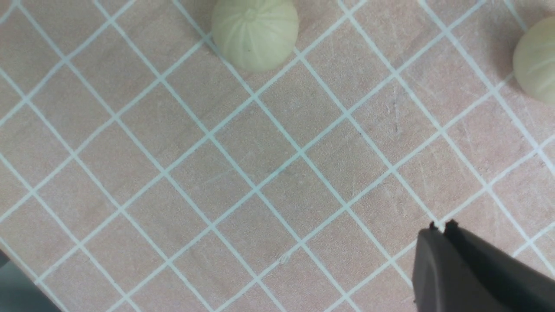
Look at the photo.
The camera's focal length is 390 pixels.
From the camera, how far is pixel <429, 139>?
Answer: 10.4 inches
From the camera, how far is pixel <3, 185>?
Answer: 10.8 inches
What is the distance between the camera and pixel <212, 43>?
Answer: 10.4 inches
